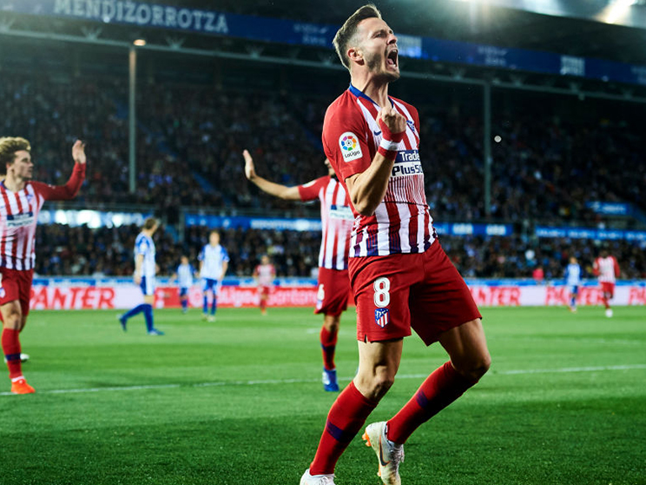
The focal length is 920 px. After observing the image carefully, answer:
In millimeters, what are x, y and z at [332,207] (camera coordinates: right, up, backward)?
(86, 333, -8680)

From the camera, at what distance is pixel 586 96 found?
4497 cm

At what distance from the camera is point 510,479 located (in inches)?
188

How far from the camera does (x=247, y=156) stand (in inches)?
286

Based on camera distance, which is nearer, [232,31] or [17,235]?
[17,235]

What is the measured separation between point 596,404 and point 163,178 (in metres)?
29.5

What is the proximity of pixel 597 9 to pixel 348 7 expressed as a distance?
9514mm

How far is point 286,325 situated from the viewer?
2015 cm

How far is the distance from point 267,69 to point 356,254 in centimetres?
4236

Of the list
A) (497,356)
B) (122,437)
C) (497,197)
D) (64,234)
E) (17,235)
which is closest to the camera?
(122,437)

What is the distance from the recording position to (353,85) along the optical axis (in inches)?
174

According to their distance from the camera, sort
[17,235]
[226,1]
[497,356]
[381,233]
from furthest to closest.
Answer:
[226,1] → [497,356] → [17,235] → [381,233]

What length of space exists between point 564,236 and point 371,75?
3687 cm

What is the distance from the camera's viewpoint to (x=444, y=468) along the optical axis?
5045 millimetres

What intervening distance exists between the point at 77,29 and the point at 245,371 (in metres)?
30.5

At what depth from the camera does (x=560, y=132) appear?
5004 cm

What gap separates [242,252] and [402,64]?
12759 mm

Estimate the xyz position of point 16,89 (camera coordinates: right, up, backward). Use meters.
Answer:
(-12.47, 6.19, -37.25)

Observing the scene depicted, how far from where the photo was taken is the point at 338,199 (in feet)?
28.5

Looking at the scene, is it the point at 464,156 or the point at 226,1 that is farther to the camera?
the point at 464,156

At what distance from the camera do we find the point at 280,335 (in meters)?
16.7

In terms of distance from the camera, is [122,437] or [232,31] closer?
[122,437]

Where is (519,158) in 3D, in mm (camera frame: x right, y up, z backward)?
(9906, 4220, -46247)
